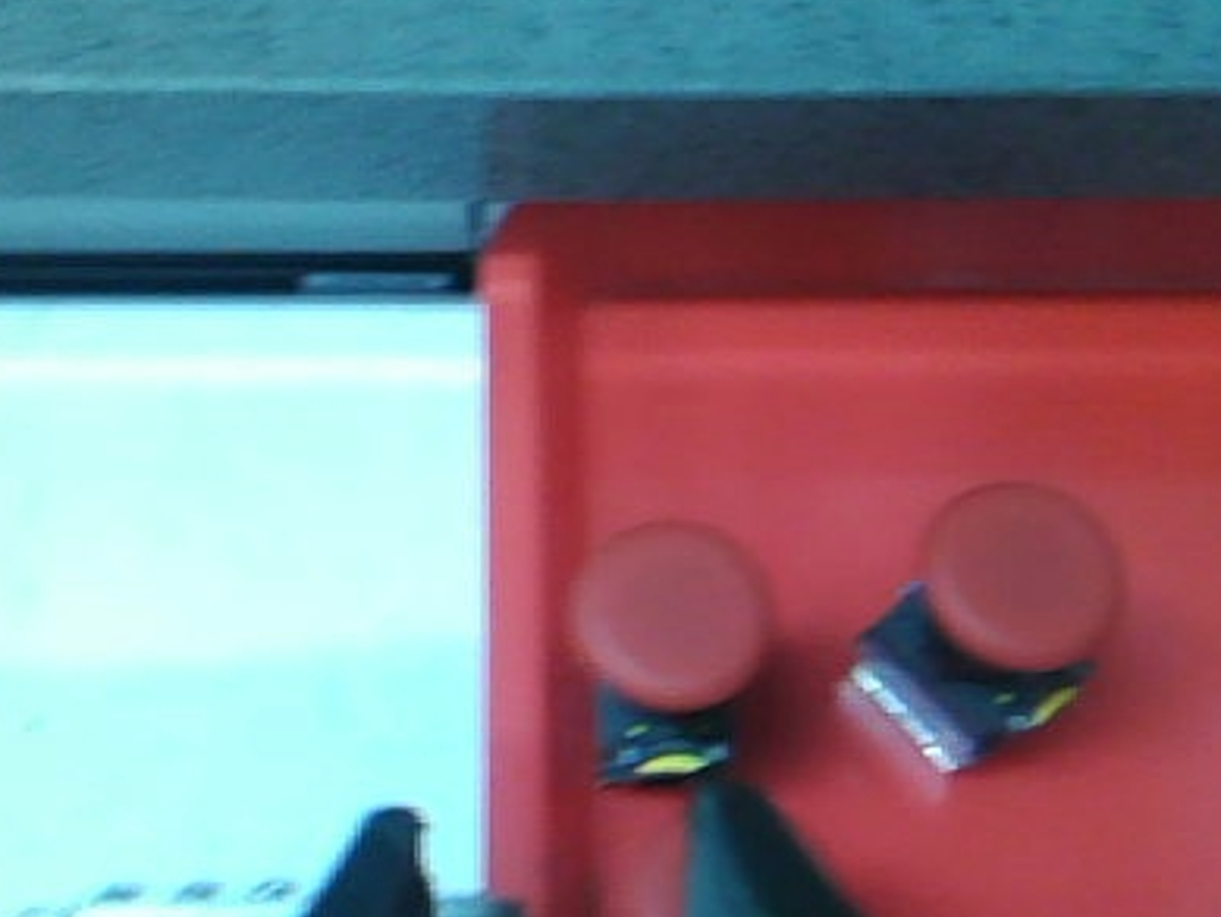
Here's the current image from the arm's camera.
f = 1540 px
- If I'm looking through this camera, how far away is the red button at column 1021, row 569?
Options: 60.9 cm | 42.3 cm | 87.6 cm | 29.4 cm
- 29.4 cm
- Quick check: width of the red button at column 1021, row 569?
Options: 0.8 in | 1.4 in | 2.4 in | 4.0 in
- 1.4 in
